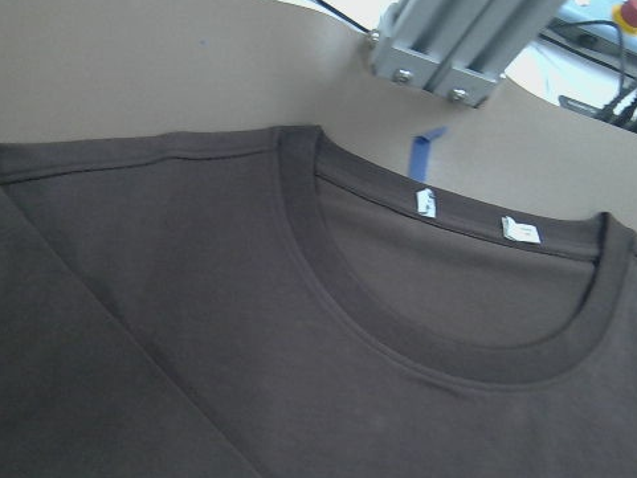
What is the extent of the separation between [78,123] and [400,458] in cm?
20.1

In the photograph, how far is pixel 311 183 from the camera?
0.298 metres

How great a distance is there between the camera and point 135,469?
0.218m

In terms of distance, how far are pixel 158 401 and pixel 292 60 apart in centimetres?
18.9

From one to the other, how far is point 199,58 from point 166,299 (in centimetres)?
12.8

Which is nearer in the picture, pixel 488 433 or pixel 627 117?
pixel 488 433

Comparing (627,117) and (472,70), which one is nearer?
(472,70)

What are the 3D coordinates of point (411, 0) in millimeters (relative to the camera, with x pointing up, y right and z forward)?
(114, 44, 304)

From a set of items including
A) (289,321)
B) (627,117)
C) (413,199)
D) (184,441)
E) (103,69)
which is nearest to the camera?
(184,441)

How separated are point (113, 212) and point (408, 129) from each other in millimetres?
160

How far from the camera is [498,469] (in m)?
0.265

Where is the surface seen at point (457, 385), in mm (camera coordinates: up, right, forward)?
(-66, 62, 276)

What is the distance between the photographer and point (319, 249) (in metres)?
0.283

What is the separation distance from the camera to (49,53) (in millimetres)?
282

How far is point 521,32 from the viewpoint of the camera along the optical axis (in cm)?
30.7

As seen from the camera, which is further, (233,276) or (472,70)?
(472,70)

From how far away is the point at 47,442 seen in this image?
21.2 centimetres

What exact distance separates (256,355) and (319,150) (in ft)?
0.363

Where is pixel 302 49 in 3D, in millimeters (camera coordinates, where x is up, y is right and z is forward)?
(100, -9, 332)

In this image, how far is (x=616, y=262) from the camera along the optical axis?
1.107 feet

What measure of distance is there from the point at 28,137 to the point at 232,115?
3.64 inches

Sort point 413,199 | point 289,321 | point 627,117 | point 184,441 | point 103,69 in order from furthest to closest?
point 627,117, point 413,199, point 103,69, point 289,321, point 184,441

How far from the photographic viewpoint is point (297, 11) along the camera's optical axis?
34.1 cm
